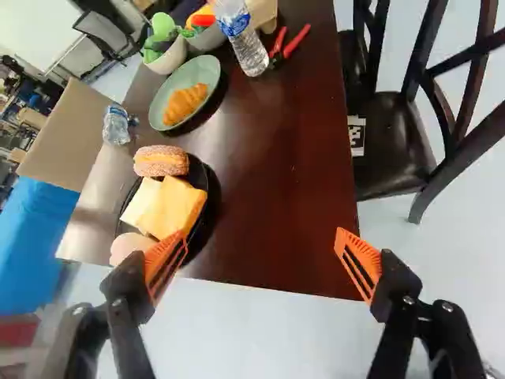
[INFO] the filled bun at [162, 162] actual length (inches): 4.6
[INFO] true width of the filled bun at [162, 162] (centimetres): 6.2
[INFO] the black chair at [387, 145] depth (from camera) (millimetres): 546
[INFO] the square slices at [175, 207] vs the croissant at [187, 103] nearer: square slices
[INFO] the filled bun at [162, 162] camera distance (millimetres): 359
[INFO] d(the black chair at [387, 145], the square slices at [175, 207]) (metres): 0.585
